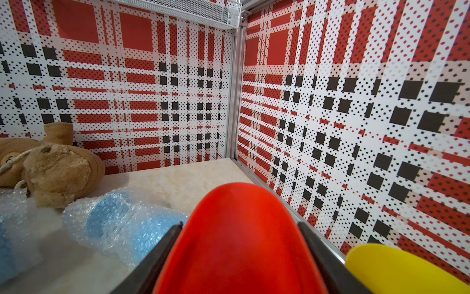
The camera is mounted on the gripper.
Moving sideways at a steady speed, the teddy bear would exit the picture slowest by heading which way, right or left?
right
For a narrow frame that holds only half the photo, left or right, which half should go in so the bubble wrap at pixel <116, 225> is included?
left
